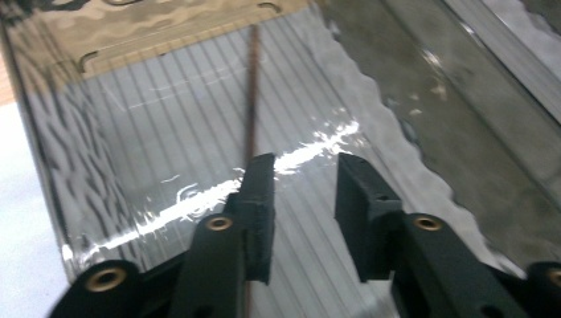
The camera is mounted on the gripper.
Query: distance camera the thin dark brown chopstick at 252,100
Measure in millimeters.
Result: 193 millimeters
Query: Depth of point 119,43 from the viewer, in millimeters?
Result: 194 millimeters
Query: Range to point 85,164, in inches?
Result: 4.9 inches
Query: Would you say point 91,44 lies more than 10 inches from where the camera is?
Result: nope
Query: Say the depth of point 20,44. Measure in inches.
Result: 4.6 inches
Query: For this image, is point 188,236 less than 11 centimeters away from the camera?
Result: nope
